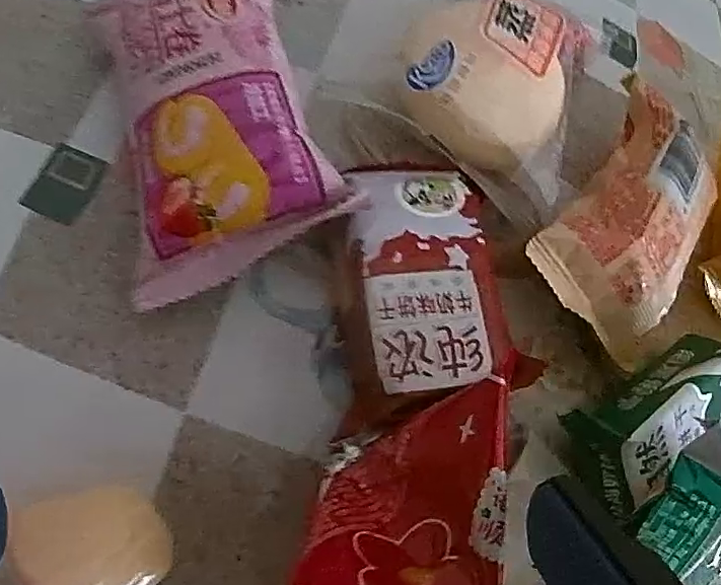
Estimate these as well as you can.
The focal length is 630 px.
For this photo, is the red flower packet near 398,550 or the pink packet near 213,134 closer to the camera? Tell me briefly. The red flower packet.
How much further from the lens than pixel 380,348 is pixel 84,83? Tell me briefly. Something like 1.1 inches.
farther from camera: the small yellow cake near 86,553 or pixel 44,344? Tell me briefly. Pixel 44,344.
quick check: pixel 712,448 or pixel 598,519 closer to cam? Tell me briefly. Pixel 598,519.
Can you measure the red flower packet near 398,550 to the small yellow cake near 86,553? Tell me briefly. roughly 2.6 inches
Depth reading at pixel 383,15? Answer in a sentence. The depth is 8.8 inches.
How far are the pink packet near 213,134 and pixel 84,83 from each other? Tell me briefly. ~2.8 inches
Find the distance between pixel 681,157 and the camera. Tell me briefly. Maybe 7.3 inches.
